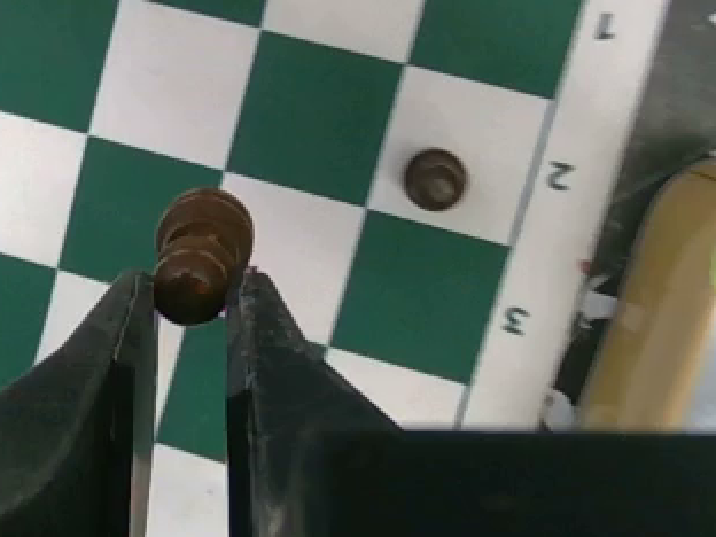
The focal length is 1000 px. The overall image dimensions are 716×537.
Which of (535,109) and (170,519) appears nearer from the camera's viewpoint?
(535,109)

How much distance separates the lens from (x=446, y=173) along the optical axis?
24.2 centimetres

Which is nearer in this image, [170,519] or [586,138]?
[586,138]

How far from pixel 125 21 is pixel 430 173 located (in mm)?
86

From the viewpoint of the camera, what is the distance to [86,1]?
0.24 m

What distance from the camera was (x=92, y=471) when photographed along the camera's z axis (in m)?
0.08

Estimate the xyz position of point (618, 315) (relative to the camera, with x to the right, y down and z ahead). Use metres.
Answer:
(0.061, 0.011, 0.249)

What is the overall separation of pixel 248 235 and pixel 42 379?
6.3 centimetres

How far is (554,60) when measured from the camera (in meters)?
0.24

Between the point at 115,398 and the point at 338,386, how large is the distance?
0.072 ft

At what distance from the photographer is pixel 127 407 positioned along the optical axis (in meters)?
0.10

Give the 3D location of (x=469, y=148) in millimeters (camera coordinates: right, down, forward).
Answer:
(27, -30, 247)

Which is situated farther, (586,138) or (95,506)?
(586,138)

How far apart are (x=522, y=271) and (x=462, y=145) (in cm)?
3.4

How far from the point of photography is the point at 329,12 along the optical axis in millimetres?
242

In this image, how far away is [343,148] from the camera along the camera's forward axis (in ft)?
0.81

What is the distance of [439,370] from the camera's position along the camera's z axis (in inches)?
10.15
